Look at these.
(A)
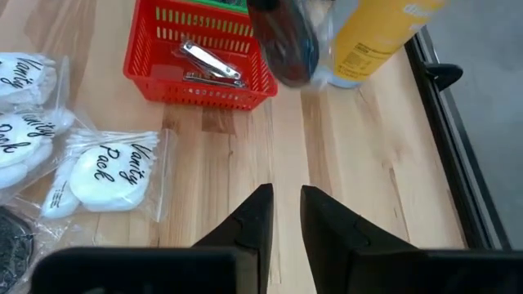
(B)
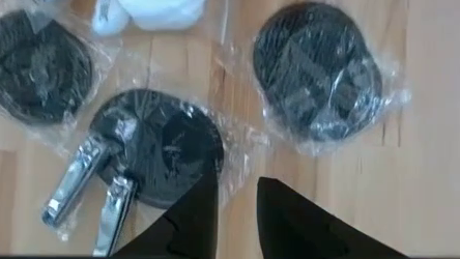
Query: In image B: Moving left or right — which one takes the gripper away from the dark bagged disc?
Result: left
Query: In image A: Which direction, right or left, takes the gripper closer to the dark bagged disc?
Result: left
